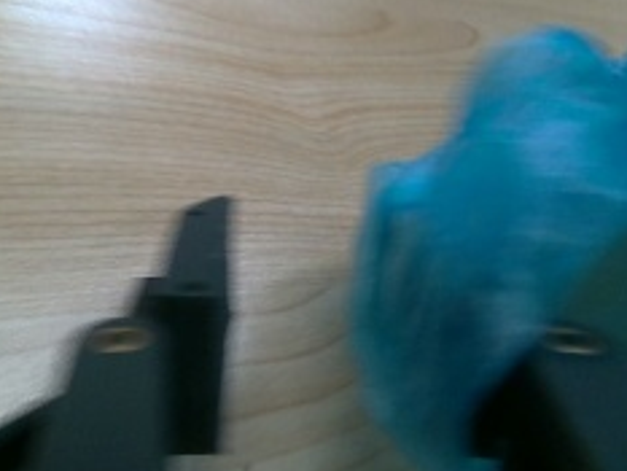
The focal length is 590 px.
From the camera, the surface at <316, 1> is more distant than the surface at <316, 448> by 7.6 centimeters.
Of the two, the surface at <367, 36> and the surface at <152, 141>, the farther is the surface at <367, 36>.
Relative to the camera, the surface at <138, 329> sits at a depth of 7.0 centimeters.
From the viewpoint of this photo, the surface at <216, 353> is 7.7 centimeters away.
Straight-line distance, the surface at <367, 36> to the surface at <152, 141>: 9.3 centimeters.
